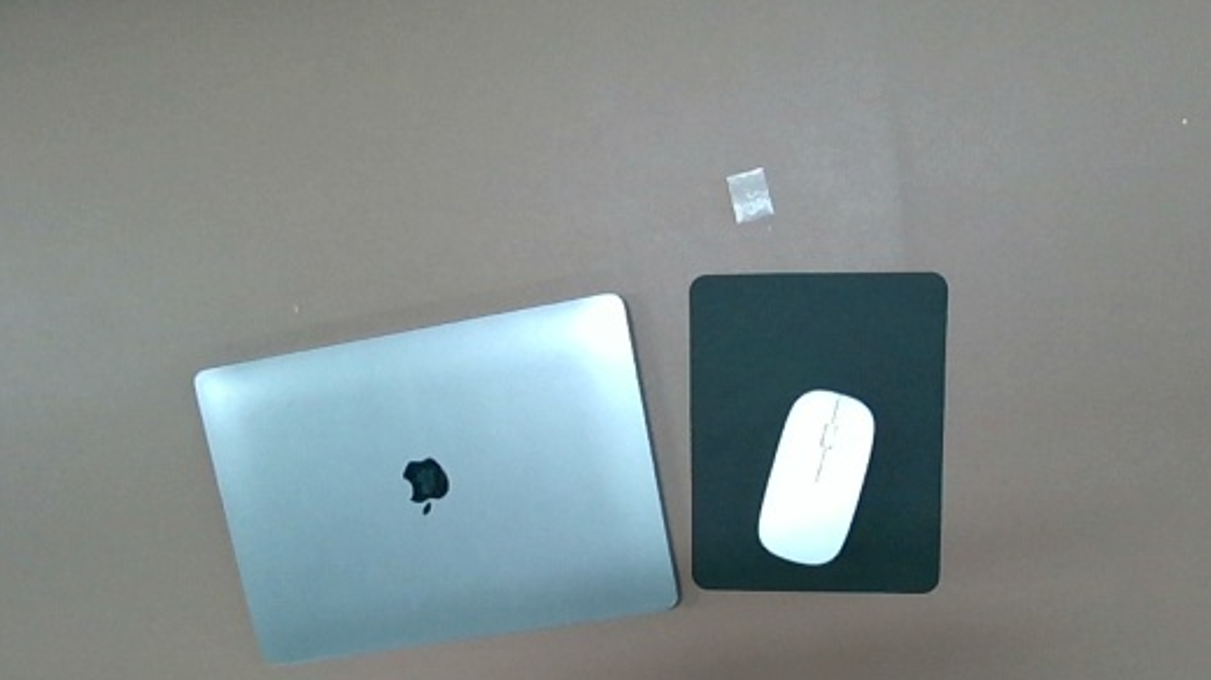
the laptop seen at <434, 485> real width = 0.21m
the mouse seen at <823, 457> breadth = 0.06m
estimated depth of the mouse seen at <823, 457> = 0.58m
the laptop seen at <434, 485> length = 0.30m
